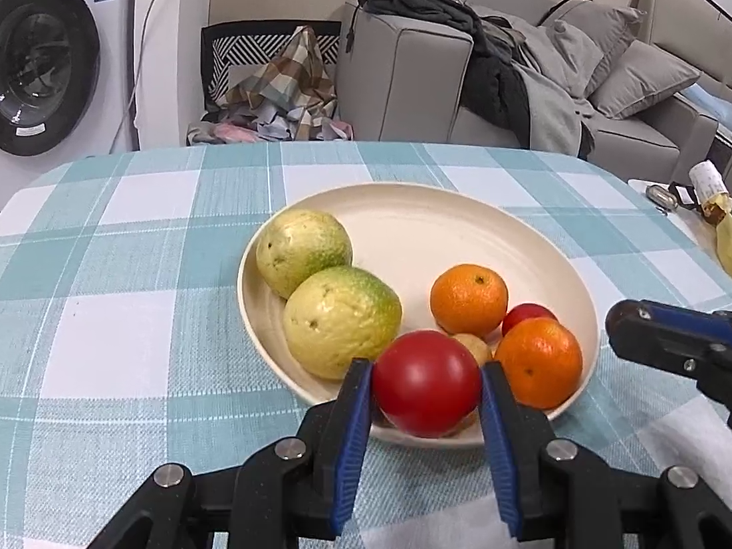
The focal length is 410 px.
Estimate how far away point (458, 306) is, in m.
0.199
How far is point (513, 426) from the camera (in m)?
0.089
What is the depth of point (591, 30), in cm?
113.8
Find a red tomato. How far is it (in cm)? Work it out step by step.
Position in the image: (427, 377)
Edges: (388, 420), (463, 345)
Apparent span = √((463 − 388)² + (420 − 345)²) = 106 px
True span ≈ 3.0 cm
Distance = focal length × true span / apparent span = 410 × 3.0 / 106 = 11.6 cm
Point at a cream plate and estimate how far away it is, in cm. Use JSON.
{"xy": [409, 234], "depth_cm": 27.6}
